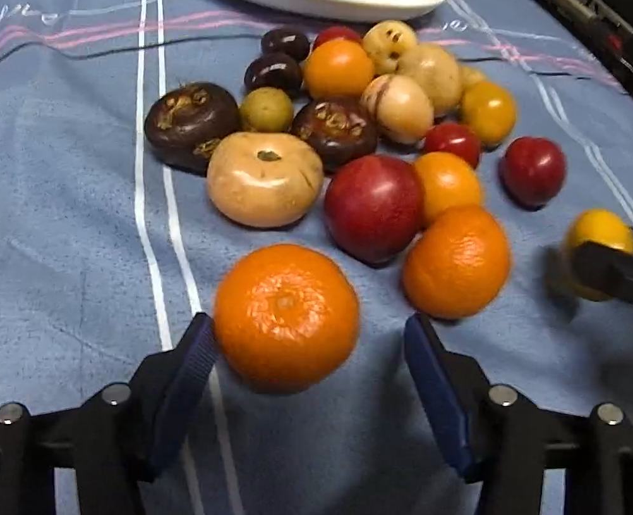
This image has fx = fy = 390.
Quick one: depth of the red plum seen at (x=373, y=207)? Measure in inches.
5.4 inches

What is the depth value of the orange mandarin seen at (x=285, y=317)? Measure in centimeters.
10.6 centimeters

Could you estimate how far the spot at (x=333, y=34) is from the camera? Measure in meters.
0.205 meters

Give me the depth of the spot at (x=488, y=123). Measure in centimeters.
20.2 centimeters

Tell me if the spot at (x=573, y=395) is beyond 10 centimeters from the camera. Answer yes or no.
Yes

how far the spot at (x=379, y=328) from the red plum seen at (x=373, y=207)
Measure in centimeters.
4.5 centimeters

